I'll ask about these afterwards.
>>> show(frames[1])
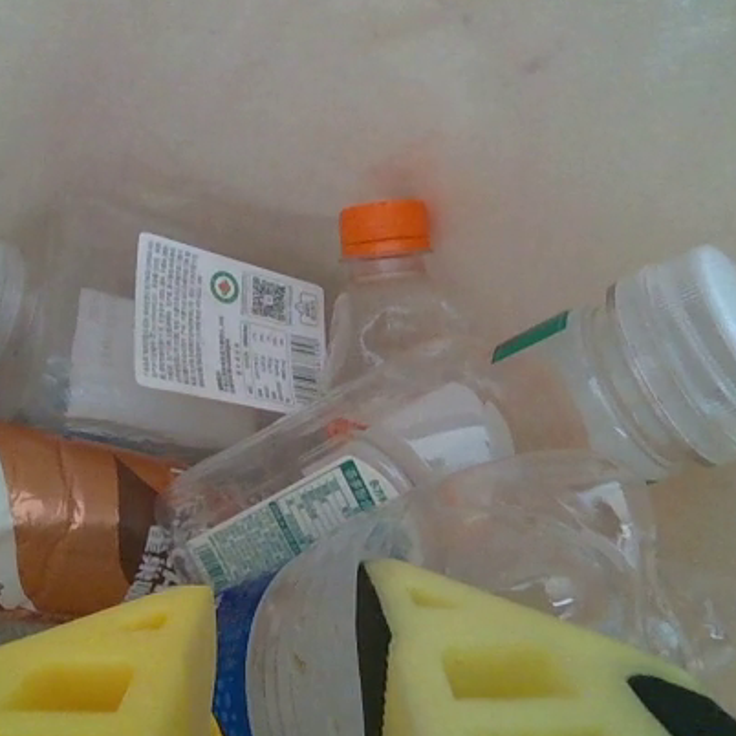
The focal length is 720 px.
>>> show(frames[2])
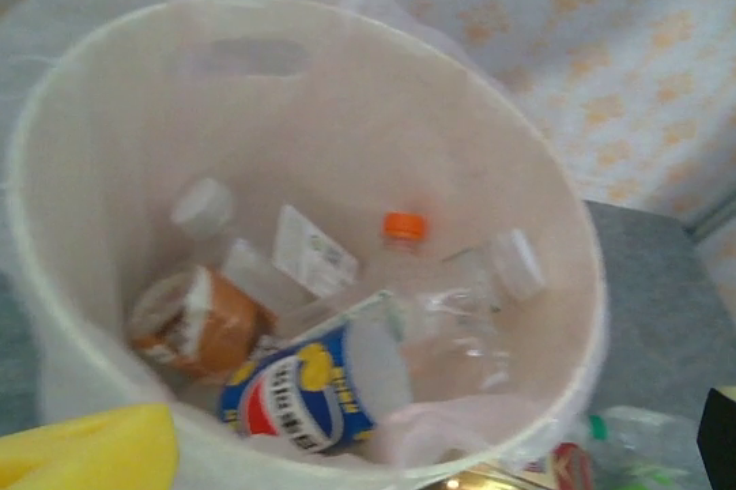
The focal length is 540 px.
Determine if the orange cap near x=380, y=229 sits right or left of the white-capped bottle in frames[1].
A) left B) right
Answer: A
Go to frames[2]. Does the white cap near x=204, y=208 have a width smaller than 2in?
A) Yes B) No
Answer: A
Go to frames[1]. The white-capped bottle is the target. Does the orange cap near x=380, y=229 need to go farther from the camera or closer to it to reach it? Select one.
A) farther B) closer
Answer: B
